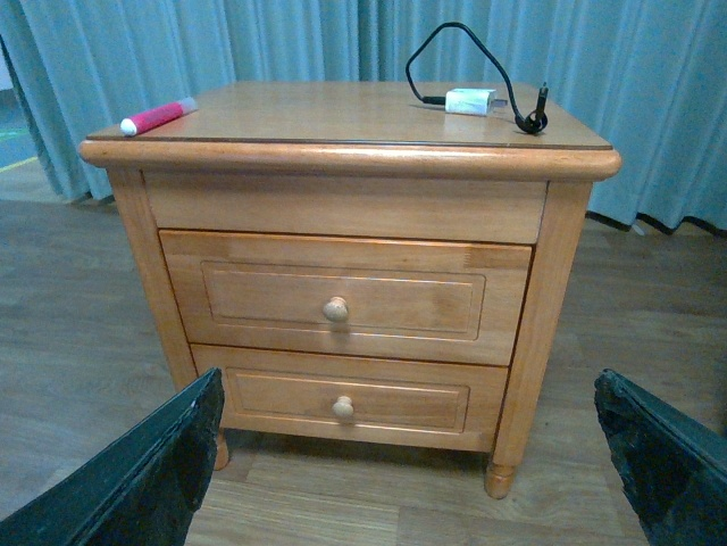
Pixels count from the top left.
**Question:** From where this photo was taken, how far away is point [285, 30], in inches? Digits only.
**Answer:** 50.6

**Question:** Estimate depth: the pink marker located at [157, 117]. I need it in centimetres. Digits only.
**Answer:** 45.6

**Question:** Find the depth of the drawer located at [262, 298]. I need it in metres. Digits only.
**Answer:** 0.500

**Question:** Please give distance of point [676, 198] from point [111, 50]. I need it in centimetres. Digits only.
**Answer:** 175.1

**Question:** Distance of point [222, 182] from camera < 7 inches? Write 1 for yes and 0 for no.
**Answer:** 0

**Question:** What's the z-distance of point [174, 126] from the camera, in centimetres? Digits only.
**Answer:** 45.5

